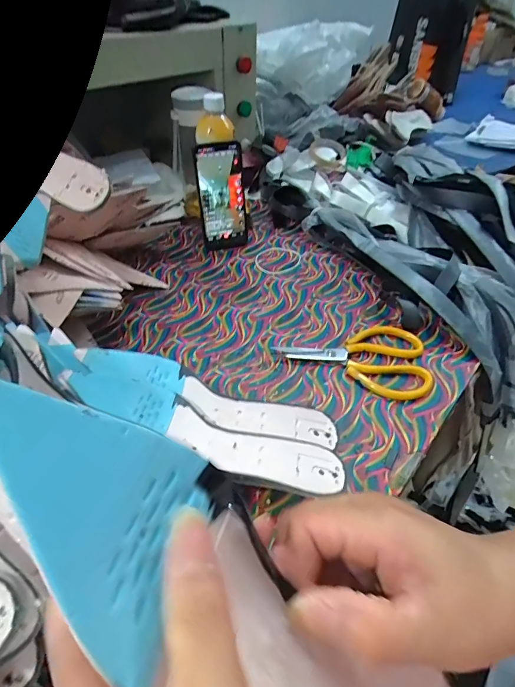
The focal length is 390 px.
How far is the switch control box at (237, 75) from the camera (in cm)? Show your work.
Edges: (239, 23), (239, 140)
Actual span parallel to the image plane ~ 23.3 cm
Span in the image = 140 - 23 = 117 px
Distance from the camera = focal length * actual span / span in the image = 390 * 23.3 / 117 = 77.7 cm
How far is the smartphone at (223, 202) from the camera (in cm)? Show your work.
Edges: (216, 142), (229, 248)
Actual span parallel to the image plane ~ 17.4 cm
Span in the image = sqrt((229 - 216)**2 + (248 - 142)**2) = 107 px
Distance from the camera = focal length * actual span / span in the image = 390 * 17.4 / 107 = 63.4 cm
